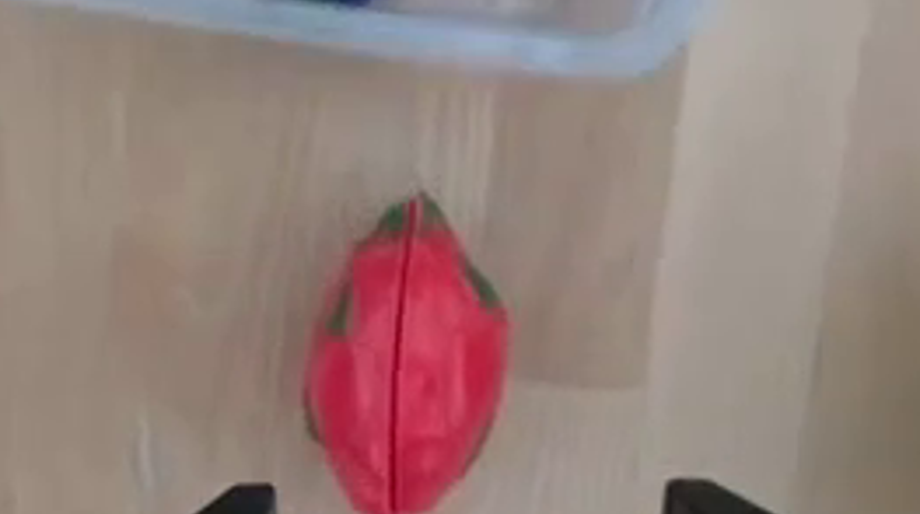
[request] I'd like the real length of the red strawberry near column 411, row 333, please. (Unit: inches) Number only.
[reply] 2.6
[request] Let's figure out how wide the red strawberry near column 411, row 333 is. (Unit: inches) Number only.
[reply] 1.7
[request] What's the camera depth reading for the red strawberry near column 411, row 333? (Unit: inches) Number only.
[reply] 9.9
